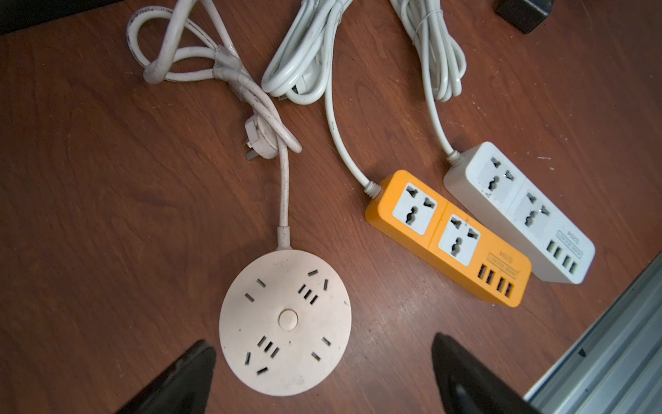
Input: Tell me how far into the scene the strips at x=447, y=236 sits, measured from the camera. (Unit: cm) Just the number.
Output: 20.7
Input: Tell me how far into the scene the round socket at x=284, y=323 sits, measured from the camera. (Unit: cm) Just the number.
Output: 17.6
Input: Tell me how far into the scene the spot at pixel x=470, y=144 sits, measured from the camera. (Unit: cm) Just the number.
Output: 25.9
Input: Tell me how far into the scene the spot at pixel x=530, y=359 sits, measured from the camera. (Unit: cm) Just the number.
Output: 24.4
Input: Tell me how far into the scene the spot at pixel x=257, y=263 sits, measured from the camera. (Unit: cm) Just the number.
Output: 17.9
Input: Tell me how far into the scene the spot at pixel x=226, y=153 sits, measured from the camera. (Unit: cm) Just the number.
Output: 21.2
